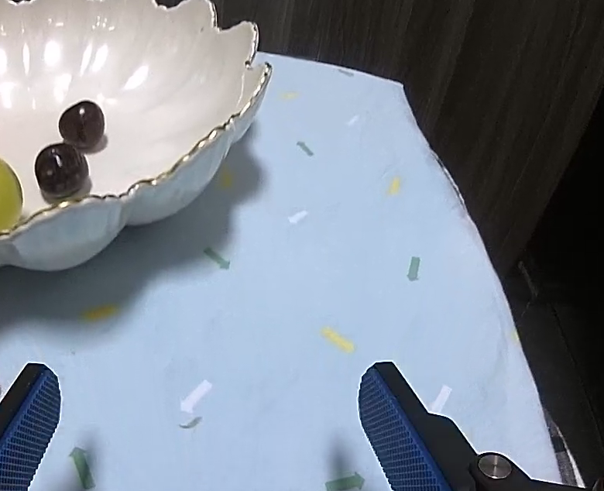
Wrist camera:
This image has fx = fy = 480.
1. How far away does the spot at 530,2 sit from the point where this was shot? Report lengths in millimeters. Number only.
504
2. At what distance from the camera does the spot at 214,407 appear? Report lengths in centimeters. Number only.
16.5
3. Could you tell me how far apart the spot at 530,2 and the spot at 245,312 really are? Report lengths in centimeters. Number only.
55.6
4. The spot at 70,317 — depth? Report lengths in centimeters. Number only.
17.9
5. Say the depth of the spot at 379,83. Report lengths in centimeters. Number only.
36.8
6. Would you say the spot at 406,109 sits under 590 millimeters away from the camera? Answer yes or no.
yes
